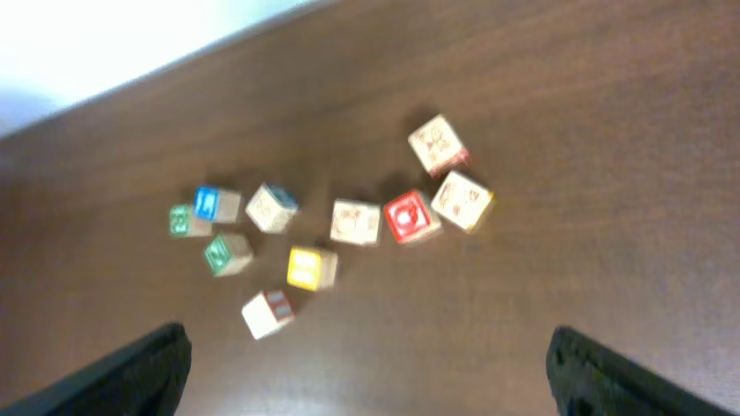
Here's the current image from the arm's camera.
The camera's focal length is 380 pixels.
Looking through the camera, the yellow-topped cube is about 31 cm away.
The horizontal offset in the image from the tool tip to the yellow-topped cube is 5 cm left.
